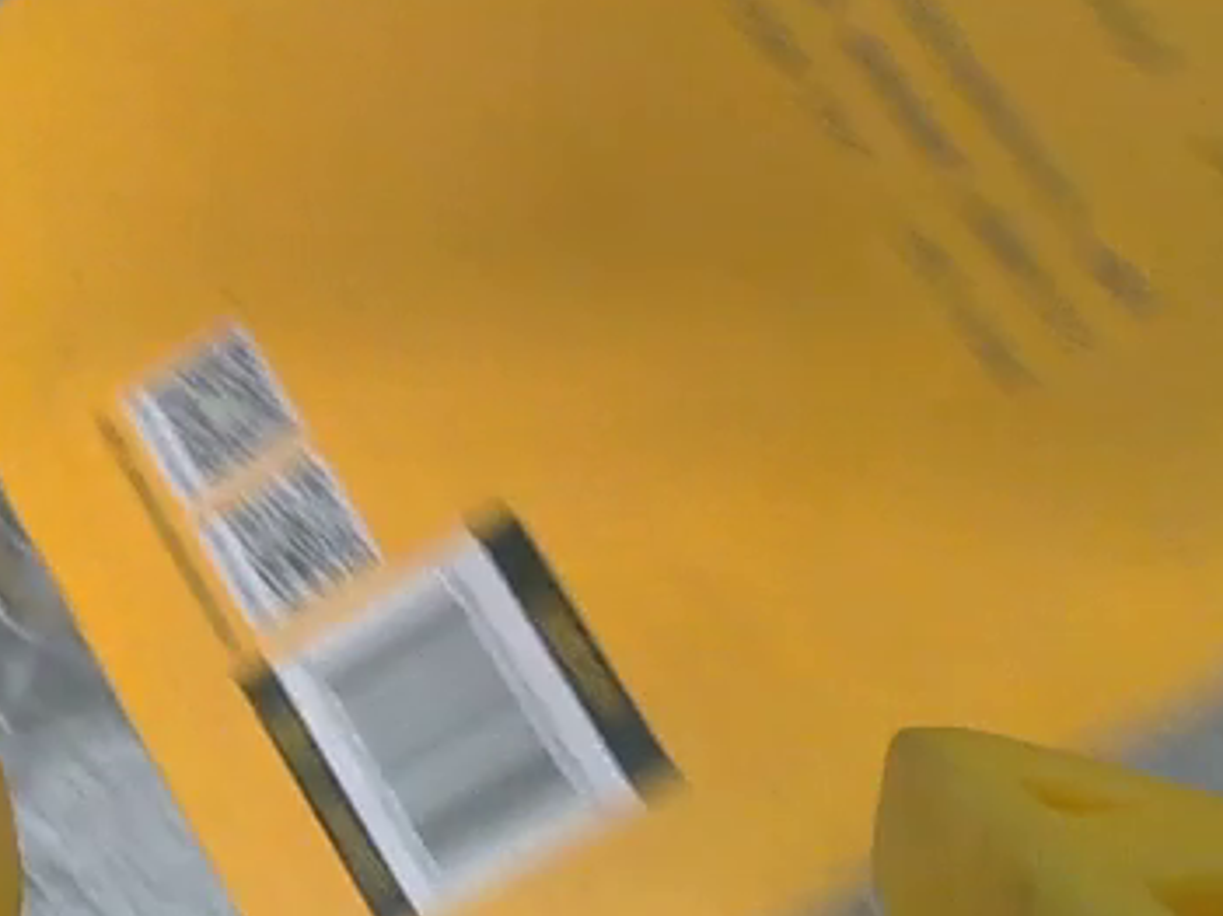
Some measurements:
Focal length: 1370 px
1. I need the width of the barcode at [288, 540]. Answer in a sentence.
The span of the barcode at [288, 540] from edge to edge is 17 mm.
